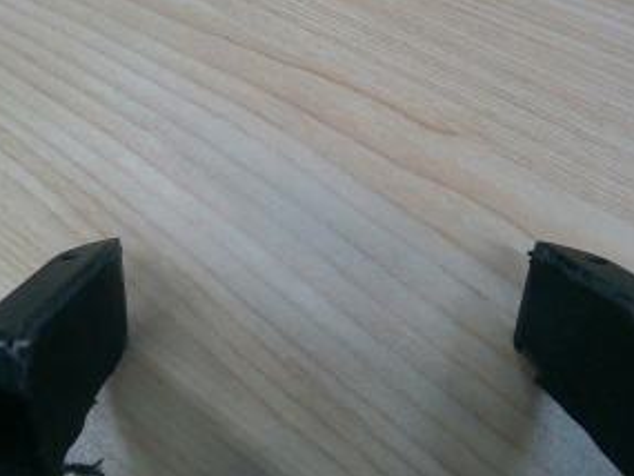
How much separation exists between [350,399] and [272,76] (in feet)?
0.34

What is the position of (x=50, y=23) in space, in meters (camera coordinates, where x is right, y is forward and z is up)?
(-0.097, 0.168, 0.078)

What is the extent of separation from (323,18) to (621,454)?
15.3 centimetres

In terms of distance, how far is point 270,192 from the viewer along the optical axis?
0.14m

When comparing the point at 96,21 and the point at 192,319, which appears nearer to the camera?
the point at 192,319

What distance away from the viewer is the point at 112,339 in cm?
8.9

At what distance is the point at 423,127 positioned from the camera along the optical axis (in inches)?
6.14

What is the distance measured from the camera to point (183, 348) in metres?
0.13

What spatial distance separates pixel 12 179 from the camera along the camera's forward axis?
5.65 inches

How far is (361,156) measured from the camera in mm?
151

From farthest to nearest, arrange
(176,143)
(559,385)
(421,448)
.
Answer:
1. (176,143)
2. (421,448)
3. (559,385)

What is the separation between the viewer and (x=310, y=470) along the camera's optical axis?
11.6cm

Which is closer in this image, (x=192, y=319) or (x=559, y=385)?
(x=559, y=385)

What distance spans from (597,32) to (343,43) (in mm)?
86

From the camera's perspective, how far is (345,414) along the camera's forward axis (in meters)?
0.12

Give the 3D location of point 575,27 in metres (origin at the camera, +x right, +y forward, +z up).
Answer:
(0.088, 0.176, 0.072)

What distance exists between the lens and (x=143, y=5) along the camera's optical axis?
0.17m

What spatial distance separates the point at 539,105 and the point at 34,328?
157 mm

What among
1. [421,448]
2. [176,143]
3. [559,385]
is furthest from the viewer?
[176,143]

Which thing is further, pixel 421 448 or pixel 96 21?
pixel 96 21

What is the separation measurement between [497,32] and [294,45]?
0.07m

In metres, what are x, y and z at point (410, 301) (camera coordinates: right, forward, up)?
(0.025, 0.134, -0.017)

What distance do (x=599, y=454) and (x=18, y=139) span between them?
0.614ft
